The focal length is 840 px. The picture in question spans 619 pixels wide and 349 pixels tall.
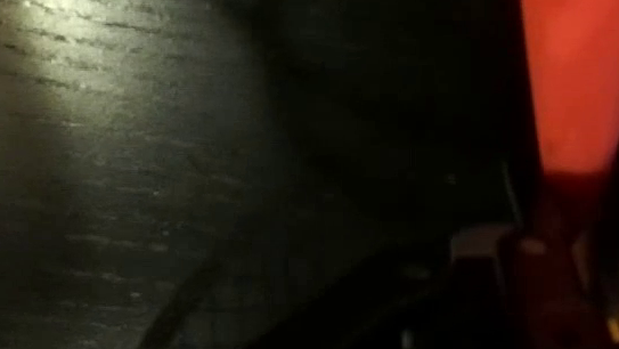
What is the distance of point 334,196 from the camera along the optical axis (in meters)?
0.220

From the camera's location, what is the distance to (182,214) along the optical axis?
0.743ft

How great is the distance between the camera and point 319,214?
0.728 ft

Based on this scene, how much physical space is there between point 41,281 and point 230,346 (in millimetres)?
53

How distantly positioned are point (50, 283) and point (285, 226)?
6.5 centimetres

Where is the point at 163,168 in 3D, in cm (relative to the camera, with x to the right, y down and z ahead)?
(-3.7, -0.2, 22.3)

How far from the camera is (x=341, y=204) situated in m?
0.220

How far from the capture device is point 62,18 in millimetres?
214

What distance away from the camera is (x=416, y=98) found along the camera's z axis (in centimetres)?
20.9

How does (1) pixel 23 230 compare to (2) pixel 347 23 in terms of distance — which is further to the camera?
(1) pixel 23 230

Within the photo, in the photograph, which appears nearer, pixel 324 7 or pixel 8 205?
pixel 324 7

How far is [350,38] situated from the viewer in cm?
20.6

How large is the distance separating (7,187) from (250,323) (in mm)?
72

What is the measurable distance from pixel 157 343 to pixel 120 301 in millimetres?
16

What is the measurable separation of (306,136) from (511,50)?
56mm

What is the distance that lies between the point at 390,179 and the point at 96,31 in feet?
0.269

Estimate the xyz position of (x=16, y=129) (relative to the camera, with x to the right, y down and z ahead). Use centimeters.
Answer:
(-7.3, -1.2, 22.4)

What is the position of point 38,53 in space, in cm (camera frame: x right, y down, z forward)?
(-6.7, -3.1, 21.7)

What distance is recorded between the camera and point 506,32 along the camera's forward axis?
201mm

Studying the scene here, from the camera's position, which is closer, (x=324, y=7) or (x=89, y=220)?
(x=324, y=7)

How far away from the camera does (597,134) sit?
13.1cm
